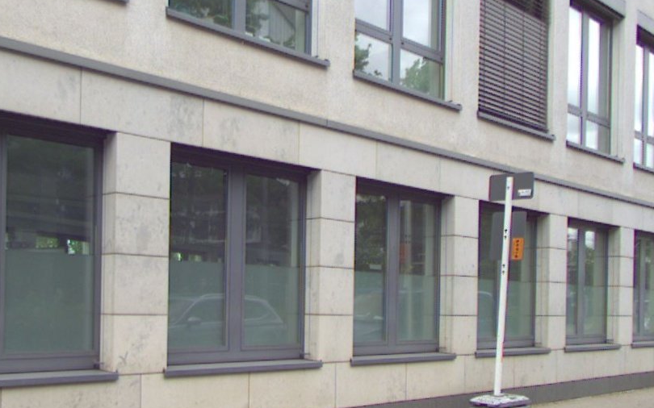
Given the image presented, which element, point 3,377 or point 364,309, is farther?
point 364,309

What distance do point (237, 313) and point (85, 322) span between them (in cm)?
180

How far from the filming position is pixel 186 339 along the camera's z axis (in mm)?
7374

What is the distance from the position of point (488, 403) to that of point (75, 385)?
5937 mm

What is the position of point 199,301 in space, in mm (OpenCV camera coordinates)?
(-1212, 889, 7539)

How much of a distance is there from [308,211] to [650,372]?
9570 millimetres

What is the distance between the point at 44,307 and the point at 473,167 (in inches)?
259

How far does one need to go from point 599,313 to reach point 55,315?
35.0ft

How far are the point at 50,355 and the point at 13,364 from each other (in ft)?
1.14

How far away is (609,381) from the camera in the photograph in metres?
14.2

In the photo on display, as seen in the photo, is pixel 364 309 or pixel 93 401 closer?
pixel 93 401

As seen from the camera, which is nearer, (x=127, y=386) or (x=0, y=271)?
(x=0, y=271)

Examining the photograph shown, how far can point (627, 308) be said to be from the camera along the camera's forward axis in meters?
15.0

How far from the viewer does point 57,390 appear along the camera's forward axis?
19.7 feet

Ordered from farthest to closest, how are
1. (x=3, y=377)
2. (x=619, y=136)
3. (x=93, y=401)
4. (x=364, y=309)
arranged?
(x=619, y=136), (x=364, y=309), (x=93, y=401), (x=3, y=377)

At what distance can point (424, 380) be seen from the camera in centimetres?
1001

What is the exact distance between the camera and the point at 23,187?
9.86 metres

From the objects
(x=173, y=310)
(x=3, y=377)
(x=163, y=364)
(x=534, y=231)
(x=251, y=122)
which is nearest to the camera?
(x=3, y=377)

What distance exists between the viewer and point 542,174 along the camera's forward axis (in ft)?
41.7

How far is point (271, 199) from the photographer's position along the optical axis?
13.0m

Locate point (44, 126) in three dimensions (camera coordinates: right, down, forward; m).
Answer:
(-2.29, -0.62, 6.32)

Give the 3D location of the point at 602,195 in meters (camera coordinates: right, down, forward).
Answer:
(4.37, -0.07, 14.19)

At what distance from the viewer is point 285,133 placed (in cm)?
832
